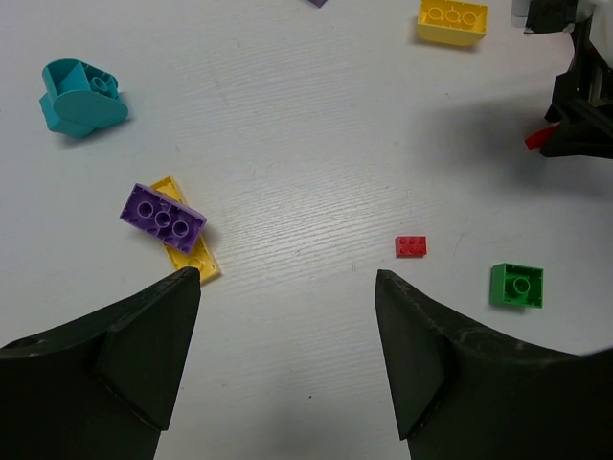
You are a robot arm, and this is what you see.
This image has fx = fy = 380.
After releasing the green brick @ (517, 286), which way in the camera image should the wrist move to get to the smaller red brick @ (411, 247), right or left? Left.
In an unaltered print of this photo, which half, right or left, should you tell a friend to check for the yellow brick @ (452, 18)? Right.
